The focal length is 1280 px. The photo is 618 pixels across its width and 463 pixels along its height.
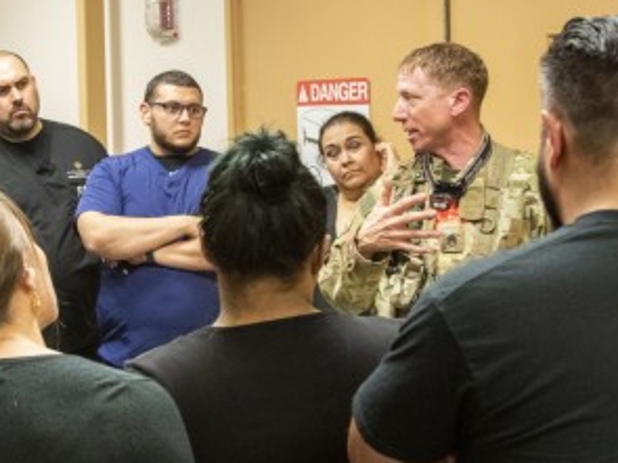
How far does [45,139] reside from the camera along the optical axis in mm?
4519

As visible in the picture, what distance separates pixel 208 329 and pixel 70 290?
99.0 inches

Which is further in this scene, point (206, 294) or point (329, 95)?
point (329, 95)

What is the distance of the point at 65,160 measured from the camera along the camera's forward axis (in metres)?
4.50

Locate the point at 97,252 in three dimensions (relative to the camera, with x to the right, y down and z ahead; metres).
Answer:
(-0.65, 0.07, 3.91)

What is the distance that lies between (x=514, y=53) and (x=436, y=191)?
98 centimetres

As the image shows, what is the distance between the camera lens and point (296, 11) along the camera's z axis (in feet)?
16.0

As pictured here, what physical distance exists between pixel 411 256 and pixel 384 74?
1489 mm

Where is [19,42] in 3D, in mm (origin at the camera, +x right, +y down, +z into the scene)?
(-1621, -1061, 7062)

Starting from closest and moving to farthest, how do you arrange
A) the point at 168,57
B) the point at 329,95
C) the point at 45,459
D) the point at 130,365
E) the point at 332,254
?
the point at 45,459 < the point at 130,365 < the point at 332,254 < the point at 329,95 < the point at 168,57

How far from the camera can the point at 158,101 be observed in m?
4.09

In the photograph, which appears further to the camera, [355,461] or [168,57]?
[168,57]

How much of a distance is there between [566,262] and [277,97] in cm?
362

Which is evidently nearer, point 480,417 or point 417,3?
point 480,417

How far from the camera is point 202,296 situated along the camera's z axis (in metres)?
3.81

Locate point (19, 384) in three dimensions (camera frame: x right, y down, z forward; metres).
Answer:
(-0.34, 0.18, 1.48)

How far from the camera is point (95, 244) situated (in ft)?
12.8

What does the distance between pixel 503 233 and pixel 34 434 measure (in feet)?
5.87

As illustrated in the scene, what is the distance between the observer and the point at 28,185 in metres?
4.37

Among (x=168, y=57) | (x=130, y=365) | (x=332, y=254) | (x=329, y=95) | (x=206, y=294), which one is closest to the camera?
(x=130, y=365)

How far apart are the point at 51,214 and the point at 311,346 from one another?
2.74 metres

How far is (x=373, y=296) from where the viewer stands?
3064 millimetres

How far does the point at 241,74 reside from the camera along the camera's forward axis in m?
5.20
